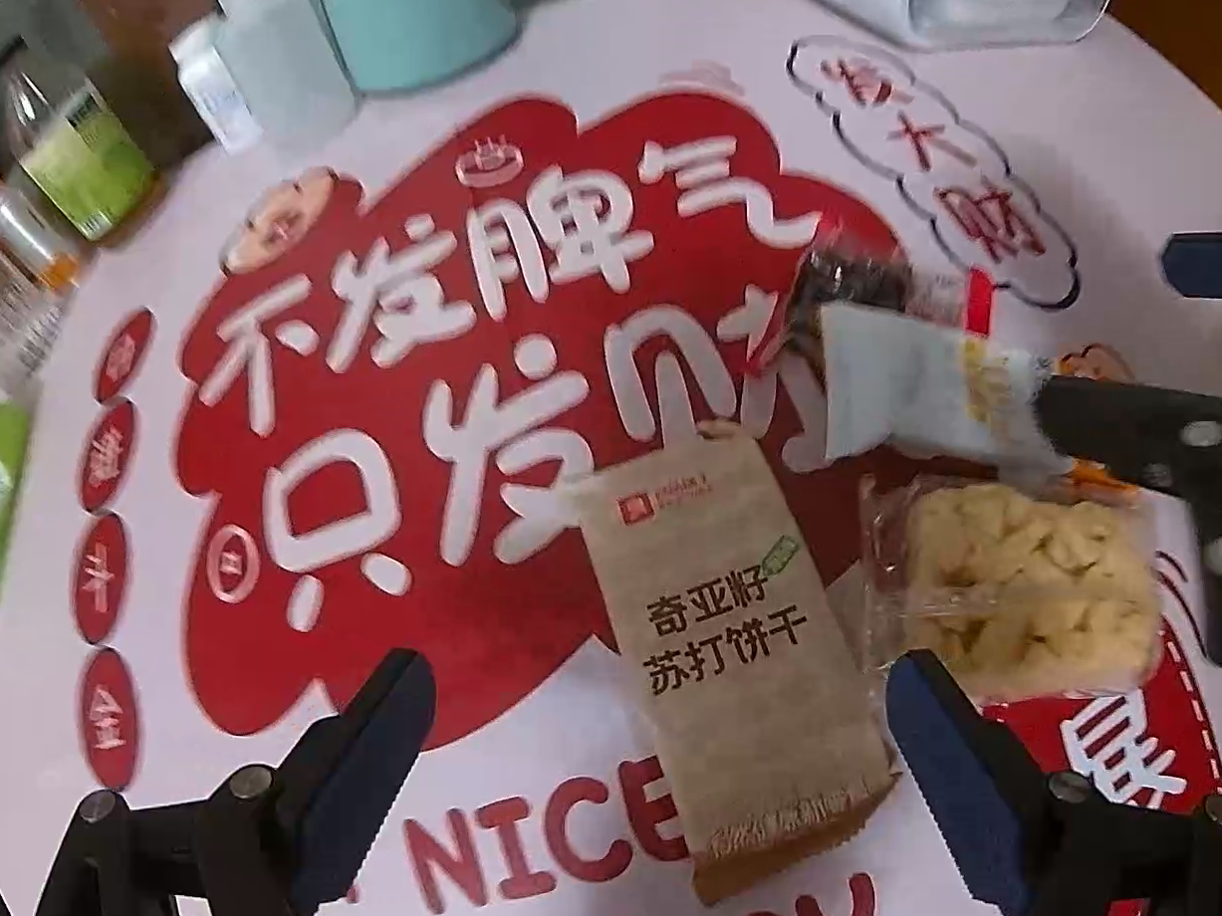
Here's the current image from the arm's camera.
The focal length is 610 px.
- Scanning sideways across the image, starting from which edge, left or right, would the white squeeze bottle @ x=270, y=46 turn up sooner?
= left
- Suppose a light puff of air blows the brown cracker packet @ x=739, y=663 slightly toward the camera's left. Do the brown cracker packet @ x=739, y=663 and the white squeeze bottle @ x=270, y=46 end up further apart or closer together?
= closer together
